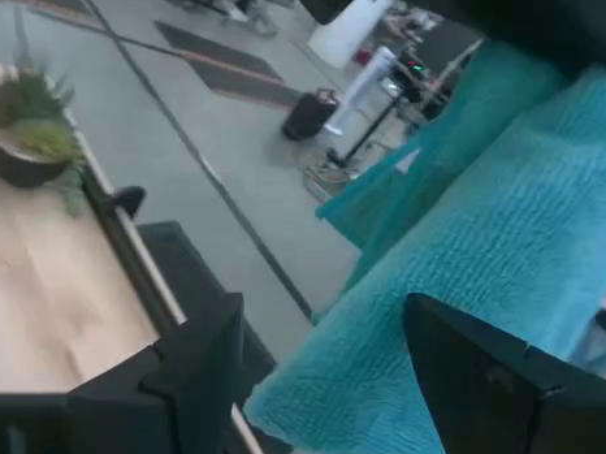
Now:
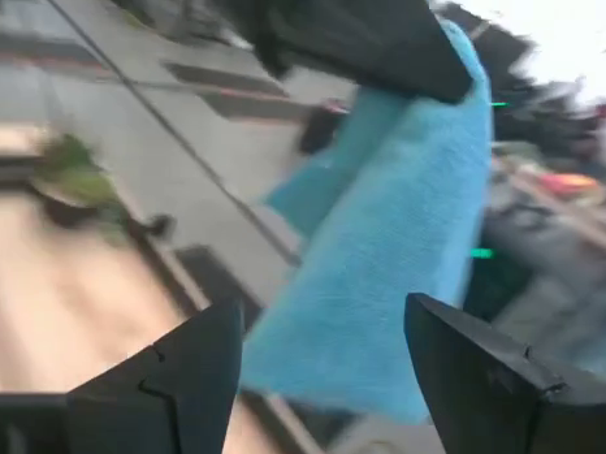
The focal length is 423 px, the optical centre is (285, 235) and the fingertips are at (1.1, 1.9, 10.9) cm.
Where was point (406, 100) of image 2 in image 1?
[566, 78]
